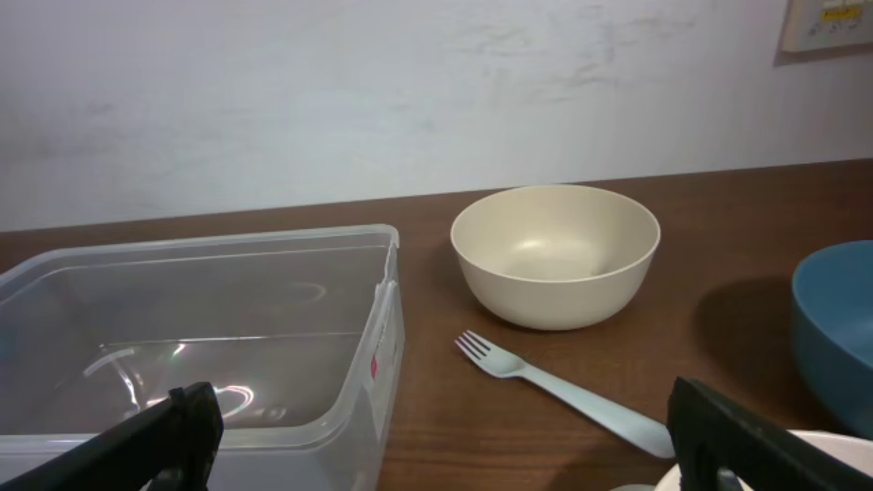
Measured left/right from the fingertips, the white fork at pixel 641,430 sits 0.124 m to the right.
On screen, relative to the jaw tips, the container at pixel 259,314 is higher.
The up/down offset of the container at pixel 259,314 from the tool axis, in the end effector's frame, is 0.144 m down.
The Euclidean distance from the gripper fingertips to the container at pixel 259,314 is 0.326 m.
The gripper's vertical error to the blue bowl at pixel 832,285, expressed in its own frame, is 0.081 m down.
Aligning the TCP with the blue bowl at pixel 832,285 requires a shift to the right.
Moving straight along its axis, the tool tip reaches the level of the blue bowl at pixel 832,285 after 0.194 m.
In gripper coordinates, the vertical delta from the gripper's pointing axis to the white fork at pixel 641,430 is 0.138 m down.
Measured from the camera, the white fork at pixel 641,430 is 0.261 m away.
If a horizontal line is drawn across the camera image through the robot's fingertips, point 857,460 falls below it.
